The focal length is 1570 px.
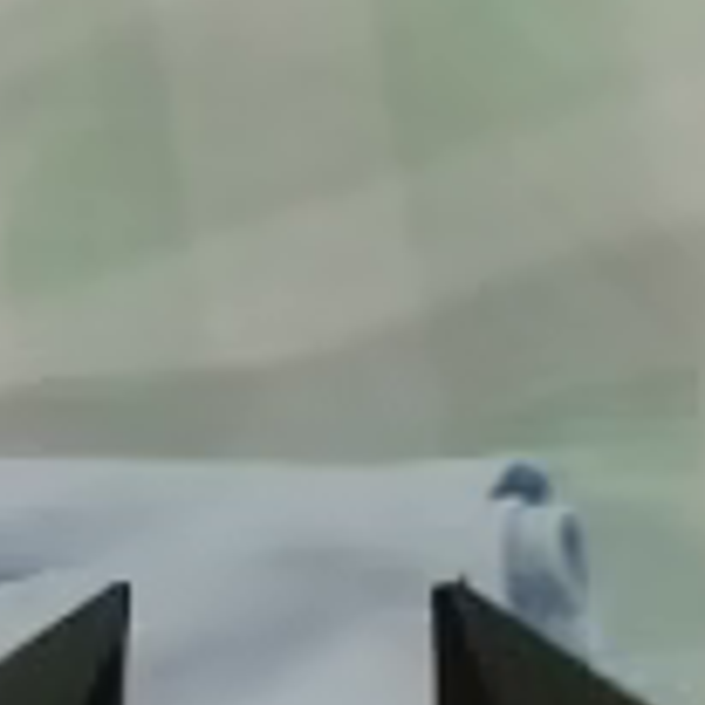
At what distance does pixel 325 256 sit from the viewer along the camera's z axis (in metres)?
0.251

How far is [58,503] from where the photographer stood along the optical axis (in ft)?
0.887

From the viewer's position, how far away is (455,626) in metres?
0.184

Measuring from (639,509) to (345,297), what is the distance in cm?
5.7

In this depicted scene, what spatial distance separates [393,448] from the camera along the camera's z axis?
0.246m

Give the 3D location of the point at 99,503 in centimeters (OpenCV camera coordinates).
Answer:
(-4.3, 2.6, 26.7)

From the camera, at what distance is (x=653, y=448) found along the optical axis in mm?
228

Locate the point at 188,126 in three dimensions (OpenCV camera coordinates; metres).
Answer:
(-0.028, -0.038, 0.262)

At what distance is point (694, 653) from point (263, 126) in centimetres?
10.6

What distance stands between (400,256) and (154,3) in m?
0.064

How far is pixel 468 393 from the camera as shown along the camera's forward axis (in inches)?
9.49

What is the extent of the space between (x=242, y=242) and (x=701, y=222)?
75 millimetres

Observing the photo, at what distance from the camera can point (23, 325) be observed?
27.9cm

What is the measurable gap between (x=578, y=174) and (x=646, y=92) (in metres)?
0.015

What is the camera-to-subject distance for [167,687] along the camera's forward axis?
0.851 feet

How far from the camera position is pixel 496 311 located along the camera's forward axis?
0.782ft

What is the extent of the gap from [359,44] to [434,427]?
0.061m

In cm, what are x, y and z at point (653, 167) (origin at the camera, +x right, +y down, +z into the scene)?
(4.3, -2.6, 22.7)
